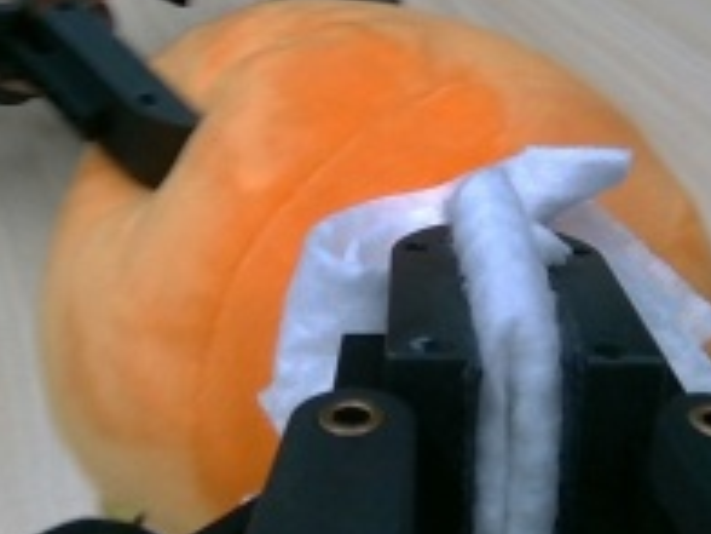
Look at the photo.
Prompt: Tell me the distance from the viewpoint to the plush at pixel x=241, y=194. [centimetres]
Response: 10.6 cm

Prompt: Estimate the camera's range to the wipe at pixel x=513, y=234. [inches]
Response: 3.4 in

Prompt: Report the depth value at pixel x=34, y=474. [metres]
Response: 0.208 m

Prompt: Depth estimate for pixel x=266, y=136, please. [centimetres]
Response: 11.2 cm

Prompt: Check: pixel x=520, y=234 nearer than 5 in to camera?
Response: yes

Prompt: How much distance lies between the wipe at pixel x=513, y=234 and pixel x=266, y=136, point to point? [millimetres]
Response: 43 mm

